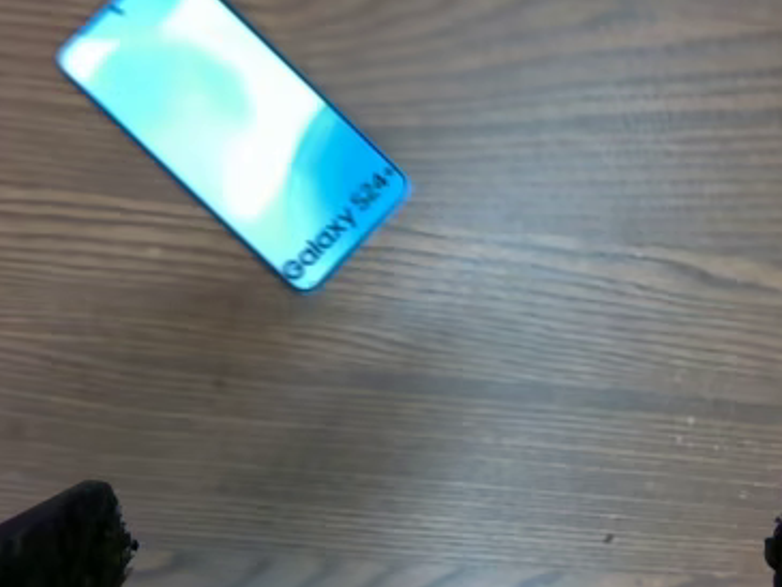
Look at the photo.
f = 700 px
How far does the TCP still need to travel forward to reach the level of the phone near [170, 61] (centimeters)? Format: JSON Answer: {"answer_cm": 25.2}
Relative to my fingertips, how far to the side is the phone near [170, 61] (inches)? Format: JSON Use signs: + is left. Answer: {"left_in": 5.2}
